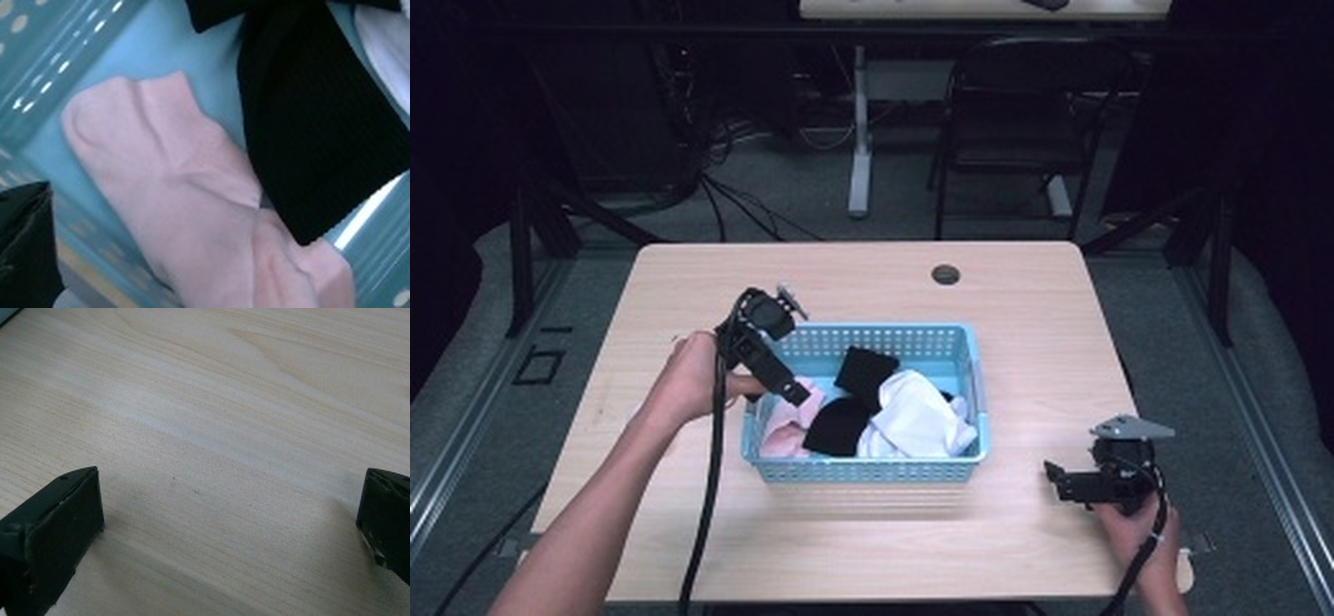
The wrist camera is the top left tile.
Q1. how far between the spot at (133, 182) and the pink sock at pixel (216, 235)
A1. The pink sock at pixel (216, 235) lies at a distance from the spot at (133, 182) of about 4.2cm.

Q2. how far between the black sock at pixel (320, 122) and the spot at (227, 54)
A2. The spot at (227, 54) lies at a distance from the black sock at pixel (320, 122) of about 5.2cm.

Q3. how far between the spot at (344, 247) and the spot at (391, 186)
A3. The spot at (391, 186) lies at a distance from the spot at (344, 247) of about 3.5cm.

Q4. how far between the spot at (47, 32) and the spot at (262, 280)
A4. The spot at (262, 280) lies at a distance from the spot at (47, 32) of about 14.3cm.

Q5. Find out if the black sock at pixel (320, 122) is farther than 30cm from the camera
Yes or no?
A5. No

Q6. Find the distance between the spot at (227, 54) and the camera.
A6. The depth at the spot at (227, 54) is 22.2cm.

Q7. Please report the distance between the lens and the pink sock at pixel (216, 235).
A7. The z-distance from the camera to the pink sock at pixel (216, 235) is 18.3cm.

